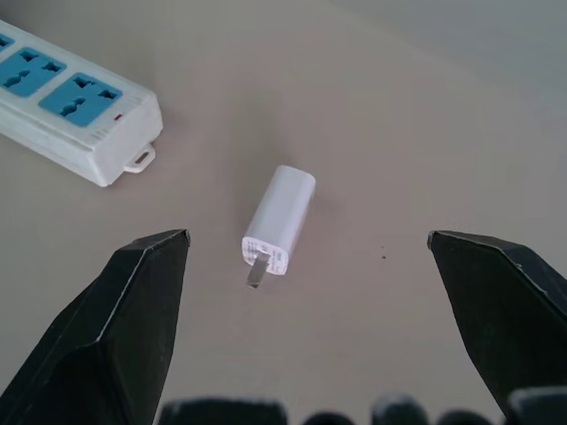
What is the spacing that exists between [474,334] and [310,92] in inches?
8.40

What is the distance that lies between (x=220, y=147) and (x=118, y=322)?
0.612 feet

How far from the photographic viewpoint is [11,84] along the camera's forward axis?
8.44 inches

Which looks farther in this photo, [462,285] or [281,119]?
[281,119]

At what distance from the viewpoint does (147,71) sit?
0.853 feet

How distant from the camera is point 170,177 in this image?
226 mm

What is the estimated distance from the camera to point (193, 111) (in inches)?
9.79

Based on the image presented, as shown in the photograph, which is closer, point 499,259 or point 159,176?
point 499,259

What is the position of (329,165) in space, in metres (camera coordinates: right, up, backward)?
(0.027, 0.028, -0.240)

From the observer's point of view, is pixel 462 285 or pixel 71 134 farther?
pixel 71 134

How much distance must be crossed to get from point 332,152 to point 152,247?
0.594 feet

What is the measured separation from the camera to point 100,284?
6.6 centimetres

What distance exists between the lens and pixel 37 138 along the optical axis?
0.209 metres

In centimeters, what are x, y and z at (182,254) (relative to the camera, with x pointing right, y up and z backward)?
(-2.5, -1.0, -10.0)

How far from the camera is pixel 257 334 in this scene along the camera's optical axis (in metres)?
0.189

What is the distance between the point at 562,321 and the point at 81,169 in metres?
0.217

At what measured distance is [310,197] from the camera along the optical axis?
8.23 inches

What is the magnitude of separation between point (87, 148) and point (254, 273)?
105mm

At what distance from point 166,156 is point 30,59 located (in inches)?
3.83

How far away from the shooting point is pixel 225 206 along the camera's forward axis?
22.2cm

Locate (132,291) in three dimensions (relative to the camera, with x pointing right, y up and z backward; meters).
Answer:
(-0.026, -0.013, -0.067)
